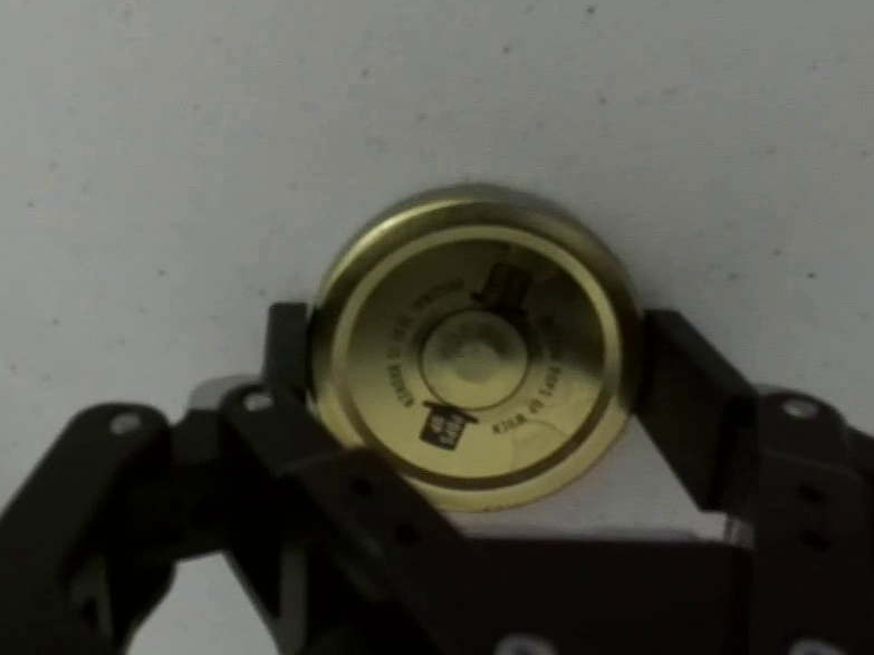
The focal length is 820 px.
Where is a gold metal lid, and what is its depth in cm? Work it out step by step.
Pixel: (477, 449)
Opposite edges: (341, 251), (618, 438)
Apparent size = √((618 − 341)² + (438 − 251)²) = 334 px
Real size ≈ 6.4 cm
Distance from the camera = focal length × real size ÷ apparent size = 820 × 6.4 ÷ 334 = 15.7 cm
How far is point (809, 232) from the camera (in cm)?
15.4
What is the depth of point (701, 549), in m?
0.095
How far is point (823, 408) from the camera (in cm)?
12.2
